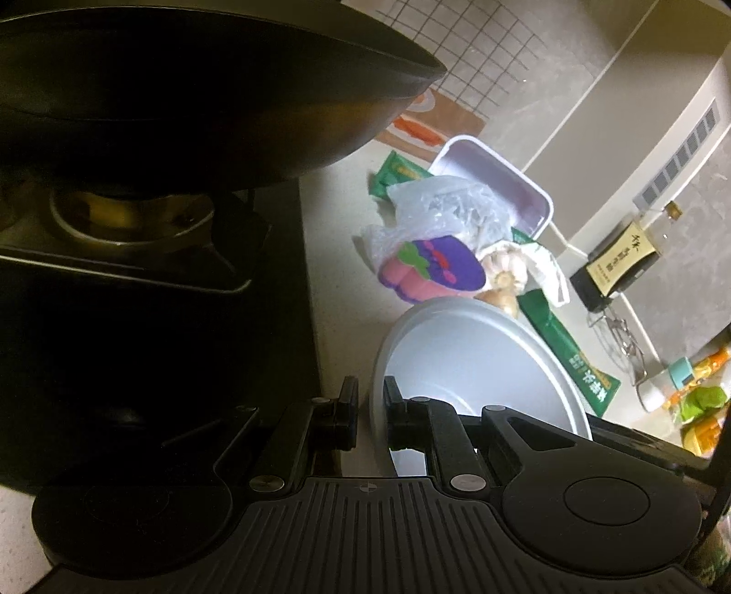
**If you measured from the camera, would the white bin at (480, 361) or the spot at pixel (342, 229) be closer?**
The white bin at (480, 361)

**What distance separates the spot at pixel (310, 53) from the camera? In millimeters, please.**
74 millimeters

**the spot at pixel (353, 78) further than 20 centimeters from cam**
No

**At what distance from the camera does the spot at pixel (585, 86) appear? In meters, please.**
0.460 meters

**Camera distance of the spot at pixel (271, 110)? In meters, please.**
0.090 meters

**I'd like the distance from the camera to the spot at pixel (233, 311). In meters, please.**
0.194 meters

